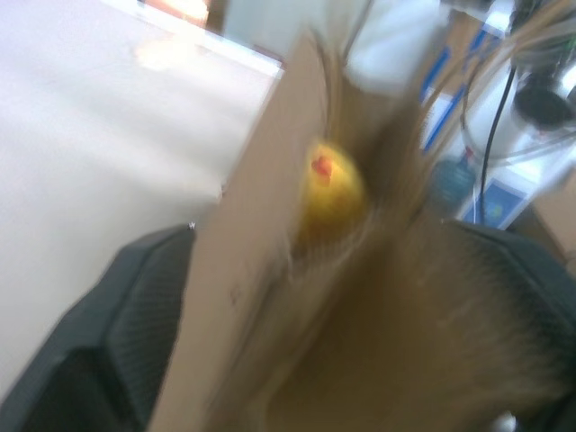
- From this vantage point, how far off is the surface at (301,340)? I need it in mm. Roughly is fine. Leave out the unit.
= 80
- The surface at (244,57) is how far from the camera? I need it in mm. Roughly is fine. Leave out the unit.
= 724
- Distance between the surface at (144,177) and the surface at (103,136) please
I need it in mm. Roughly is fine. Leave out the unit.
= 69
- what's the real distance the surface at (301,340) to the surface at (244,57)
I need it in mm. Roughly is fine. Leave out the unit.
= 743
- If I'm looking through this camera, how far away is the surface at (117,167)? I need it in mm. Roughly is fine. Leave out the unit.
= 292
